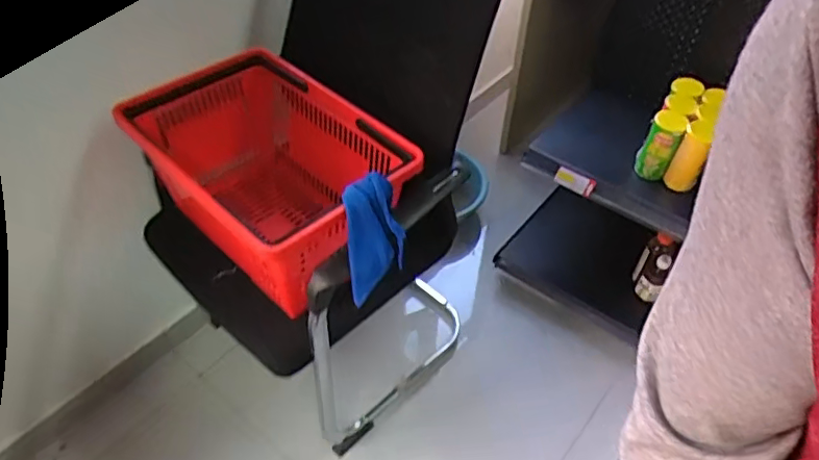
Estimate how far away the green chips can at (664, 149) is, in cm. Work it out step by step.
Opposite edges: (675, 112), (643, 179)
True span ≈ 17.3 cm
Span in the image = √((675 - 643)² + (179 - 112)²) = 74 px
Focal length ≈ 600 px
Distance from the camera = focal length × true span / span in the image = 600 × 17.3 / 74 = 140.3 cm
